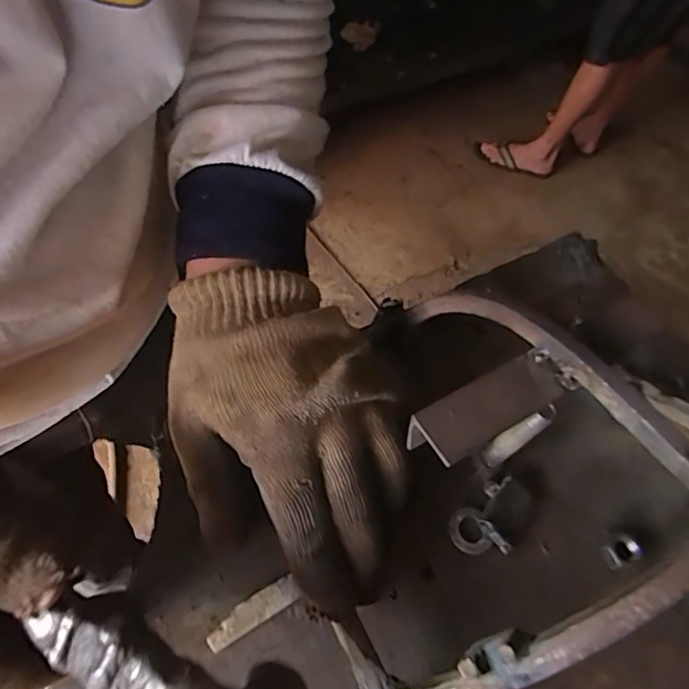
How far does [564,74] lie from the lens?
1654 millimetres

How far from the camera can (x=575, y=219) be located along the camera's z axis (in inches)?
65.62

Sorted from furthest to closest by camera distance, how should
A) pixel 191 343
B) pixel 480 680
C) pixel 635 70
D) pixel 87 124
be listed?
1. pixel 635 70
2. pixel 191 343
3. pixel 87 124
4. pixel 480 680

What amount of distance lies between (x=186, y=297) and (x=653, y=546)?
0.929ft

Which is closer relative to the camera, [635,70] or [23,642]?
[23,642]

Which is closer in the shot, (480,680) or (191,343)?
(480,680)

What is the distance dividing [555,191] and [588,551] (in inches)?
65.01

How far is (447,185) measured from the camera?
1.710 m

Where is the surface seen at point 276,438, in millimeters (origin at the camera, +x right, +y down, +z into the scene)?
(-29, 40, 234)

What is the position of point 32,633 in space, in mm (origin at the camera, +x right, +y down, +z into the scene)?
(-115, 106, 200)

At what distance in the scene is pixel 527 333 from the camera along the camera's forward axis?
0.818ft

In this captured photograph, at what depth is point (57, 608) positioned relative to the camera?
0.197 metres

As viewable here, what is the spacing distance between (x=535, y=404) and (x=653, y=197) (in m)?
1.769

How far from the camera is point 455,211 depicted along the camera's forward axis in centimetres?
165.7

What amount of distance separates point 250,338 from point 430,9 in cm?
192.0

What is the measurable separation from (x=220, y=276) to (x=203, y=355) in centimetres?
3.8

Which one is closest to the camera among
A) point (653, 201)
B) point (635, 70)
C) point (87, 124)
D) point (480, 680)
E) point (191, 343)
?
point (480, 680)

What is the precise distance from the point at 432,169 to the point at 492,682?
5.725 ft

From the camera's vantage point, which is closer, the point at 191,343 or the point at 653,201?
the point at 191,343

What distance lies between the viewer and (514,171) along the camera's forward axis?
5.623 feet

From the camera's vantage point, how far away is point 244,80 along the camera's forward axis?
279 millimetres

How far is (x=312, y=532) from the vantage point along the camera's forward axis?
0.239 metres

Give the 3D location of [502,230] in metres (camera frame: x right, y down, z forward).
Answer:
(0.470, -0.339, 1.610)
